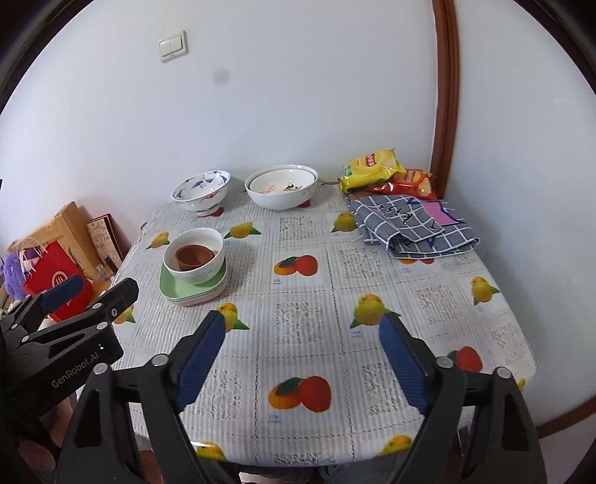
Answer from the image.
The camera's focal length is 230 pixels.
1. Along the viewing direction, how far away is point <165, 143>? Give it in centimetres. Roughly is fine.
58 cm
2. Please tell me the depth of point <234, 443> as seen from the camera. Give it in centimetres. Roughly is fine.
21 cm
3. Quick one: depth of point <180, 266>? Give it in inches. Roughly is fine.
14 in
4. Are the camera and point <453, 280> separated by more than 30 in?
no
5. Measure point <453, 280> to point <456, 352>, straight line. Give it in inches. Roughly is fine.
6 in
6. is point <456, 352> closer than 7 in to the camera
no
